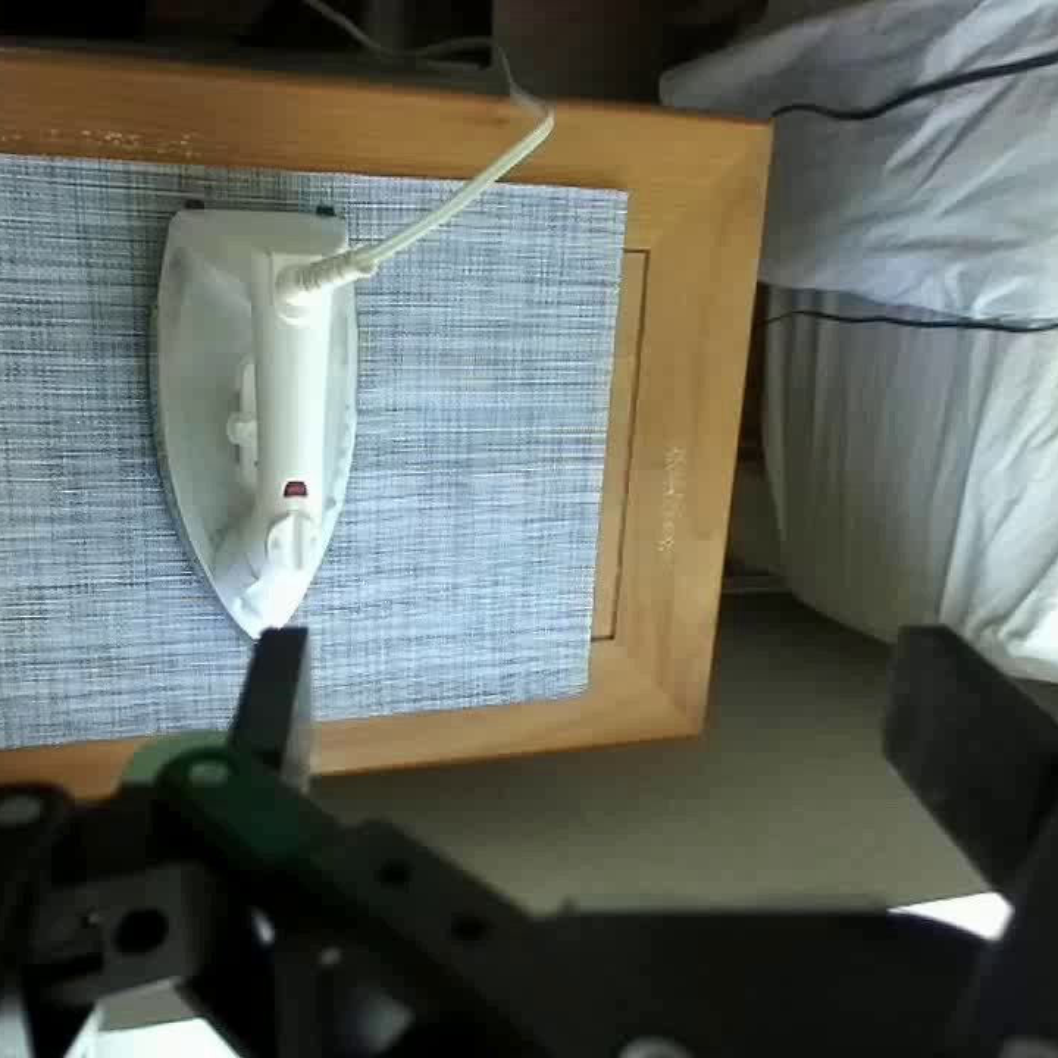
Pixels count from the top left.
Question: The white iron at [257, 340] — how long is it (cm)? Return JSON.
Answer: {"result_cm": 24.1}

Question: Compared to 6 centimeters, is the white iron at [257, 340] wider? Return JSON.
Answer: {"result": true}

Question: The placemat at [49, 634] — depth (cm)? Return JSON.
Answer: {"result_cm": 62.2}

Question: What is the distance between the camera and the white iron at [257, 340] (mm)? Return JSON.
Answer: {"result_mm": 509}

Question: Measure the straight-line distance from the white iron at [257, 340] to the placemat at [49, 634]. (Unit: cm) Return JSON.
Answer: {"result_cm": 23.1}

